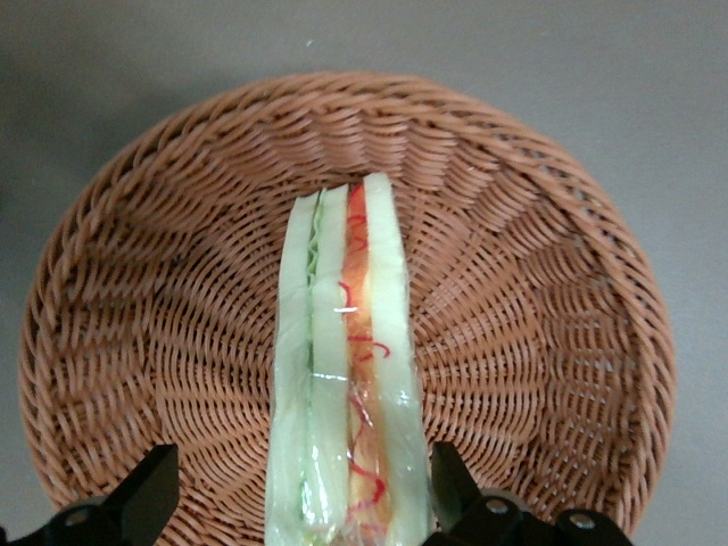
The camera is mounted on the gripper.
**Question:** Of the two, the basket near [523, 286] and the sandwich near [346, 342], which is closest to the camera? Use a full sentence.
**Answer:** In this photo, of the basket near [523, 286] and the sandwich near [346, 342], the one closer to the camera is the sandwich.

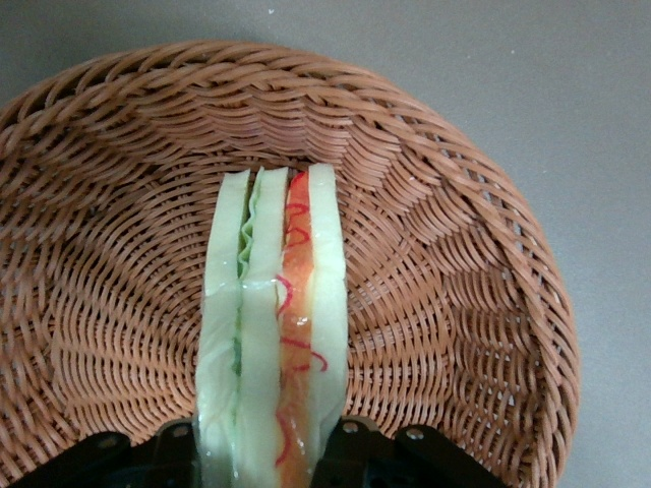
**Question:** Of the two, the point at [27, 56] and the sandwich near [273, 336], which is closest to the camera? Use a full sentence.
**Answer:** In this photo, of the point at [27, 56] and the sandwich near [273, 336], the one closer to the camera is the sandwich near [273, 336].

